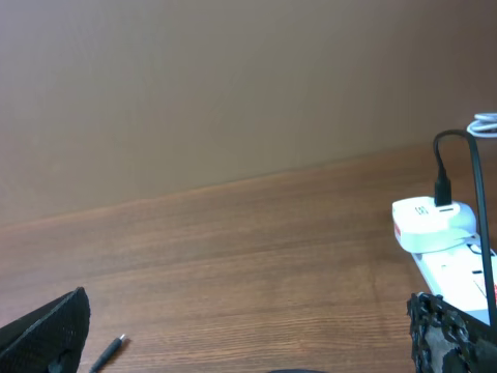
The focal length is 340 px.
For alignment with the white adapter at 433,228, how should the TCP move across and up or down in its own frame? It's 6.6 inches to the right and 3.7 inches down.
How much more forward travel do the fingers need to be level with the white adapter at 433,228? That'd be 7.7 inches.
